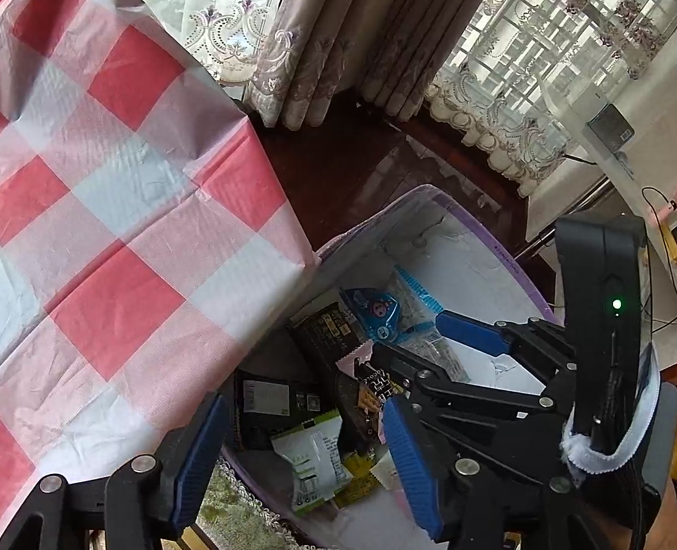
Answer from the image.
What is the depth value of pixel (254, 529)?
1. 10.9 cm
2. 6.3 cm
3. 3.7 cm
1

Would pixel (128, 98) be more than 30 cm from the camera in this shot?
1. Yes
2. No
2

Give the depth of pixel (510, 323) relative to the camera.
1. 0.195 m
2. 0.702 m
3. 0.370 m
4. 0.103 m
1

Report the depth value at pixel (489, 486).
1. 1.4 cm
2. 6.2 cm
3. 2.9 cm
2

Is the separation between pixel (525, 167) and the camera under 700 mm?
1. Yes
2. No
2

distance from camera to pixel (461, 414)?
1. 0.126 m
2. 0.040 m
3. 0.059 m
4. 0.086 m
1

